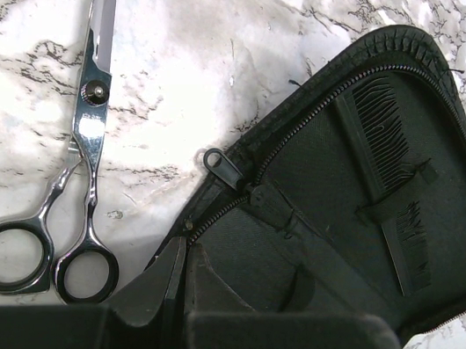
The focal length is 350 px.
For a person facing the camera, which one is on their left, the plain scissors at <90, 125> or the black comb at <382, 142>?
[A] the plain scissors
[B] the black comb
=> [B] the black comb
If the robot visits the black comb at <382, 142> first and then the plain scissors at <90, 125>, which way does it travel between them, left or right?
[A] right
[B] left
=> [B] left
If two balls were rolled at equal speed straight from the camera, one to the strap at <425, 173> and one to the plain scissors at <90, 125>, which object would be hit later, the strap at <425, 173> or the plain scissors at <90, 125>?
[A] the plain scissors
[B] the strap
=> [B] the strap
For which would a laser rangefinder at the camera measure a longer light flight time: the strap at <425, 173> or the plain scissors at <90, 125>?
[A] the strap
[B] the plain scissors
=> [A] the strap
